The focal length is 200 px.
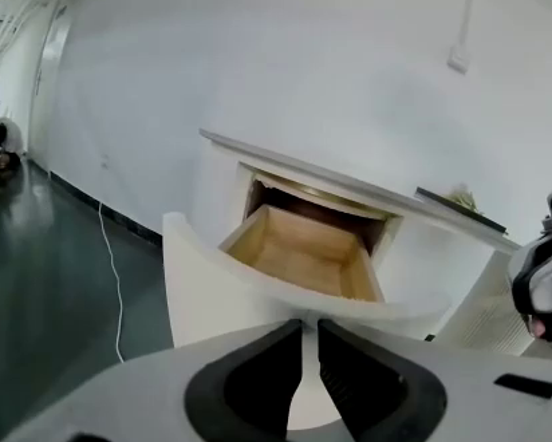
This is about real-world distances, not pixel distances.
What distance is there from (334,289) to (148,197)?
1.189 meters

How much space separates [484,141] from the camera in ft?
1.734

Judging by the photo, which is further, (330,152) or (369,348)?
(330,152)

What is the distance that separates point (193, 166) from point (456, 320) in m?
1.318

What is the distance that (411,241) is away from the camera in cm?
68.1

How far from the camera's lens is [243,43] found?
72.3 cm

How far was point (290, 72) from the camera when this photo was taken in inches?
27.95

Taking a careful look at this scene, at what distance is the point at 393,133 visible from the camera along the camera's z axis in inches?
25.90

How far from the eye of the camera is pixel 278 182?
0.323 metres

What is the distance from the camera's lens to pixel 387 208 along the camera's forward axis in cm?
21.7

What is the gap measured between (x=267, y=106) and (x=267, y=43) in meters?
0.284

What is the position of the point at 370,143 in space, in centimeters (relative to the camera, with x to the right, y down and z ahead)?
(36.0, -30.4, 69.9)

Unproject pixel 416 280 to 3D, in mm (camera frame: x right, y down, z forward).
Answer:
(605, 267, 732)

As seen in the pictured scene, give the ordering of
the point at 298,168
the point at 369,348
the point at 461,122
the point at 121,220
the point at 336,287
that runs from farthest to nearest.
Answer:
1. the point at 121,220
2. the point at 461,122
3. the point at 336,287
4. the point at 298,168
5. the point at 369,348

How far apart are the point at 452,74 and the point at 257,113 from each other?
32.32 inches

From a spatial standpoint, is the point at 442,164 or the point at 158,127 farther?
the point at 158,127

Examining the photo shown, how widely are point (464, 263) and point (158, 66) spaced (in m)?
1.762

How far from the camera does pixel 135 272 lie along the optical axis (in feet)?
3.180

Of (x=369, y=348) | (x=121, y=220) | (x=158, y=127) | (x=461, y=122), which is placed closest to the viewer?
(x=369, y=348)

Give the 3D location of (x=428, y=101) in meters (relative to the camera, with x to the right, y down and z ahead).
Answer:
(0.569, -0.474, 0.574)

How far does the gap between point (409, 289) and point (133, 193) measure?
1612 mm

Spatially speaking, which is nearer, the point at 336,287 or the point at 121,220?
the point at 336,287

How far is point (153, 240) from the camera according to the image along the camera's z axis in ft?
3.975
